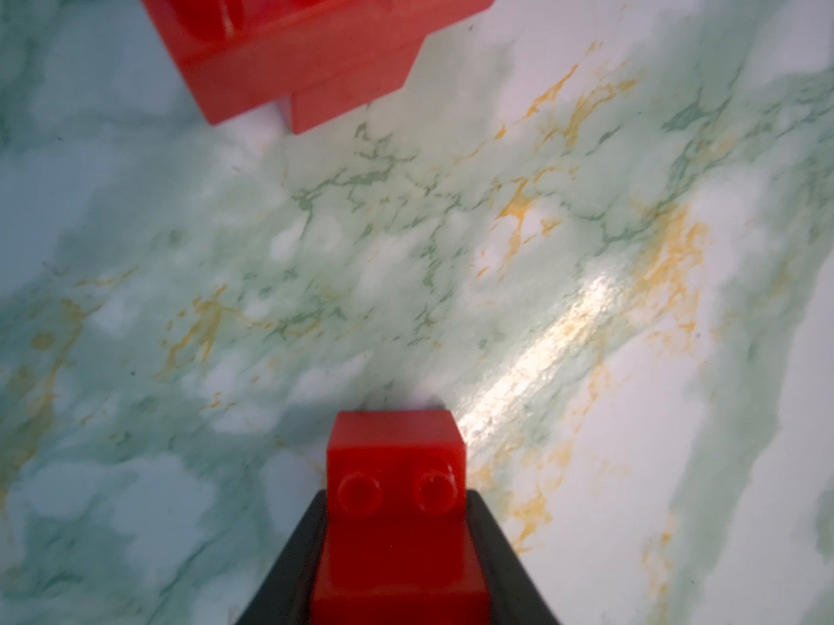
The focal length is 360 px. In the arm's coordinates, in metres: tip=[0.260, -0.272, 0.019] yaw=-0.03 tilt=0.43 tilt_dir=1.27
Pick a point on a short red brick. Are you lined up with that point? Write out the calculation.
Short red brick: at (395, 449)
Going straight down, the gripper lands at: (390, 510)
Gap right in the picture ≈ -0.001 m
Gap up in the picture ≈ 0.020 m
Picture right, in the arm's axes = (cos(yaw), sin(yaw)) = (cos(-0.03), sin(-0.03)) = (1.000, -0.030)
Picture up, in the arm's axes = (-sin(yaw), cos(yaw)) = (0.030, 1.000)
Move = gap right × picture right + gap up × picture up = -0.001 × (1.000, -0.030) + 0.020 × (0.030, 1.000) = (0.000, 0.020) m
Target = tip + move = (0.260, -0.272) + (0.000, 0.020) = (0.260, -0.252) m
Length of the move = √(0.000² + 0.020²) = 0.02000 m
Lined up (within 0.02 m)? 0.02000 ≥ 0.02, so no
